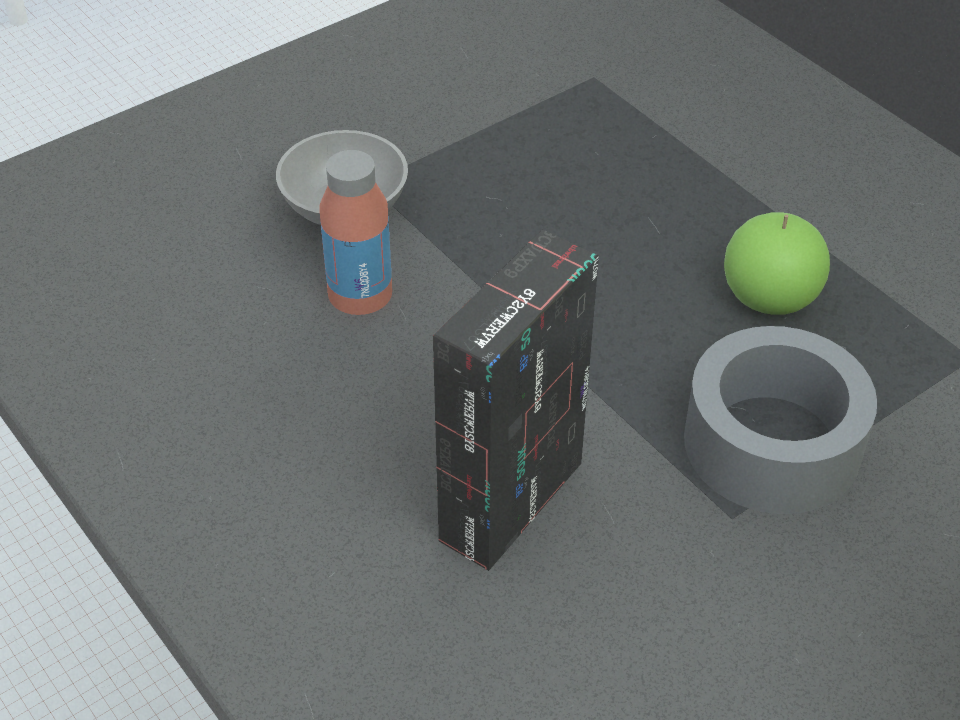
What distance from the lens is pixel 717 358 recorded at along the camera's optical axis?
89.1 centimetres

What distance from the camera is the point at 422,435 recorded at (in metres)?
0.912

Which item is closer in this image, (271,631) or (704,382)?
(271,631)

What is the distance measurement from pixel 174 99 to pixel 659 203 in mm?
384

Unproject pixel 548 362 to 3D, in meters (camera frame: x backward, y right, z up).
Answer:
(-0.778, 0.036, -0.001)

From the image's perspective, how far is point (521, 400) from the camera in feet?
2.525

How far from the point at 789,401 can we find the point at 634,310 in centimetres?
12.2

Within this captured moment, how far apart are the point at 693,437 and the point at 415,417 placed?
6.79 inches

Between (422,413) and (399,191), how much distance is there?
179mm

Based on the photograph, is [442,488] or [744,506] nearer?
[442,488]

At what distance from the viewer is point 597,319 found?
0.981 m

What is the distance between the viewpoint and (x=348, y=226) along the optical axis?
92.7cm

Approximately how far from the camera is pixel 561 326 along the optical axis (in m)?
0.771

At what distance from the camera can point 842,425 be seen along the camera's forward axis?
85.5 centimetres

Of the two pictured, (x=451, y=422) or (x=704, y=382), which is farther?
(x=704, y=382)

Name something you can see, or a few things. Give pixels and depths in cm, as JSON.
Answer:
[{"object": "box", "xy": [512, 396], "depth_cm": 75.7}]

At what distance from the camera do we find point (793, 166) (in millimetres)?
1090

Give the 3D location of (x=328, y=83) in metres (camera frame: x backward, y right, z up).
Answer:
(-1.157, -0.118, 0.216)
